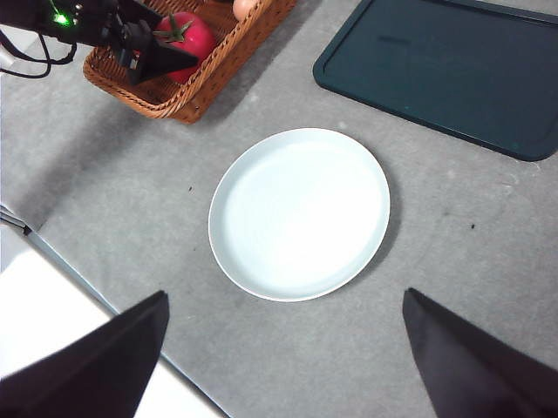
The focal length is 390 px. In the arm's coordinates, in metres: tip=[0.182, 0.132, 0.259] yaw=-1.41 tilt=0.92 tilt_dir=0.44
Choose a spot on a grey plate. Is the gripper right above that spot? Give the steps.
Grey plate: pixel (299, 213)
Where the gripper would land: (383, 379)
Error right in the image ~ -0.064 m
Error up in the image ~ 0.154 m
Image right, in the arm's axes = (cos(yaw), sin(yaw)) = (cos(-1.41), sin(-1.41)) = (0.160, -0.987)
Image up, in the arm's axes = (-sin(yaw), cos(yaw)) = (0.987, 0.160)
Move = error right * image right + error up * image up = -0.064 * (0.160, -0.987) + 0.154 * (0.987, 0.160) = (0.142, 0.088) m
Goal = tip + move = (0.182, 0.132) + (0.142, 0.088) = (0.324, 0.220) m
Distance to move = sqrt(0.142**2 + 0.088**2) = 0.167 m
Lined up (within 0.02 m)? 0.167 >= 0.02, so no
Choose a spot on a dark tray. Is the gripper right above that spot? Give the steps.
Dark tray: pixel (436, 74)
Where the gripper would land: (383, 379)
Error right in the image ~ 0.091 m
Error up in the image ~ 0.292 m
Image right, in the arm's axes = (cos(yaw), sin(yaw)) = (cos(-1.41), sin(-1.41)) = (0.160, -0.987)
Image up, in the arm's axes = (-sin(yaw), cos(yaw)) = (0.987, 0.160)
Move = error right * image right + error up * image up = 0.091 * (0.160, -0.987) + 0.292 * (0.987, 0.160) = (0.303, -0.043) m
Goal = tip + move = (0.182, 0.132) + (0.303, -0.043) = (0.485, 0.089) m
Distance to move = sqrt(0.303**2 + (-0.043)**2) = 0.306 m
Lined up (within 0.02 m)? 0.306 >= 0.02, so no
